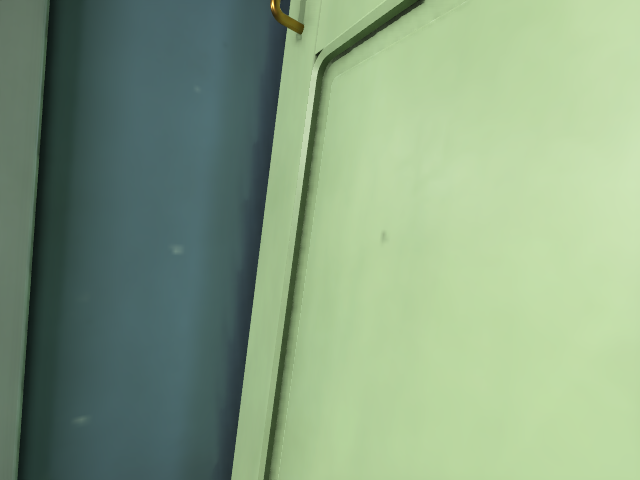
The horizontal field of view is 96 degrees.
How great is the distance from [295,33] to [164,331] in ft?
1.523

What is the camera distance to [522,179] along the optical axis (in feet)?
0.500

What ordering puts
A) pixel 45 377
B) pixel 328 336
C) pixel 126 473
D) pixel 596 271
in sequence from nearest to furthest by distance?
pixel 596 271 < pixel 328 336 < pixel 45 377 < pixel 126 473

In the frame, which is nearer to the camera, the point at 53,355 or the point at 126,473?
the point at 53,355

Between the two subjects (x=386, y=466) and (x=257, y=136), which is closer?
(x=386, y=466)

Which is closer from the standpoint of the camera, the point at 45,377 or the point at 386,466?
the point at 386,466

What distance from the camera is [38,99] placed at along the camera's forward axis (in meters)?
0.316

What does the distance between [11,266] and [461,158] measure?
0.464 meters

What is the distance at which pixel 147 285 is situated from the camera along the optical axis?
0.407 metres

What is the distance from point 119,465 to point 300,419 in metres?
0.318

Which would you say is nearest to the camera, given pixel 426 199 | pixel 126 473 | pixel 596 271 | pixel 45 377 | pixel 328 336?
pixel 596 271

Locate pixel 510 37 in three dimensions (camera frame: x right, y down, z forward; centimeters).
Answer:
(10.8, -11.5, 16.3)

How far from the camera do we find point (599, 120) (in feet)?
0.422

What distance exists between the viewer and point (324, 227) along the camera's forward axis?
30.5cm

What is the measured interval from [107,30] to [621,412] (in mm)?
549

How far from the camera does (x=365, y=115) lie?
263mm

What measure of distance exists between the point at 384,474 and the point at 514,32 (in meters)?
0.302

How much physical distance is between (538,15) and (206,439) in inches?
25.28

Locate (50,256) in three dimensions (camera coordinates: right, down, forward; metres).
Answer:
(-0.326, 0.020, 0.347)

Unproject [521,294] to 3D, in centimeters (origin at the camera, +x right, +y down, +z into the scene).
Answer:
(10.4, 2.8, 14.9)

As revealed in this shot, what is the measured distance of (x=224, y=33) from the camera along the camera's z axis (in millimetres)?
416

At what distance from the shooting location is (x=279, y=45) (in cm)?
46.2

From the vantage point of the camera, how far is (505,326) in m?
0.154
